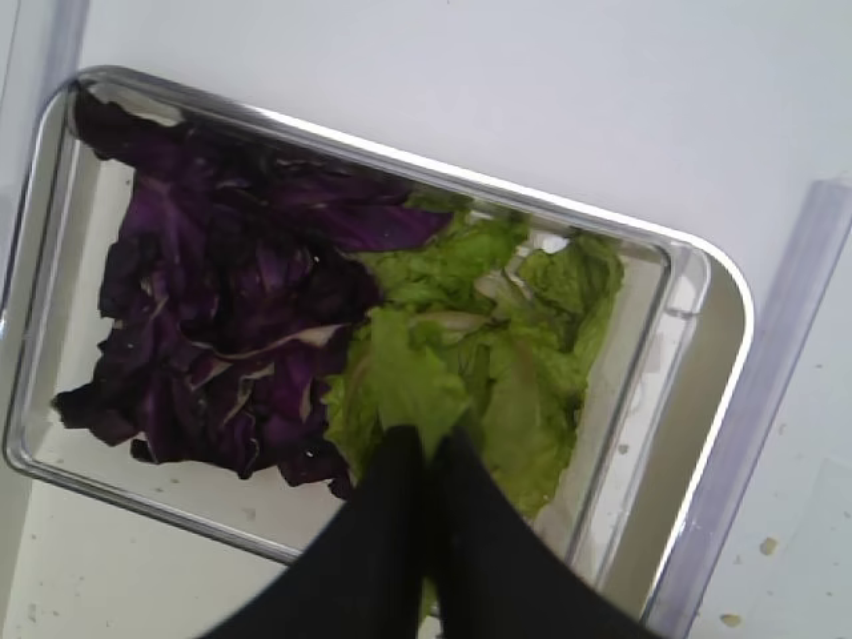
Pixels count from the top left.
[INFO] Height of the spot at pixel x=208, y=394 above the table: 0.016 m.
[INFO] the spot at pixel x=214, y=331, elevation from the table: 0.022 m.
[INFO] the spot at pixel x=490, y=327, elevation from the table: 0.021 m.
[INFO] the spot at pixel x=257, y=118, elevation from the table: 0.022 m.
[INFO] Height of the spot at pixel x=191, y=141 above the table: 0.017 m.
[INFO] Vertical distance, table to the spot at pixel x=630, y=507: 0.000 m.
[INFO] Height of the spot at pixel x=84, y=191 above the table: 0.000 m.
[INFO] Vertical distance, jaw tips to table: 0.132 m.
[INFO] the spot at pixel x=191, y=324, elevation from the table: 0.025 m.
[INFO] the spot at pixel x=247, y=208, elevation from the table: 0.017 m.
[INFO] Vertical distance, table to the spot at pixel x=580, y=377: 0.023 m.
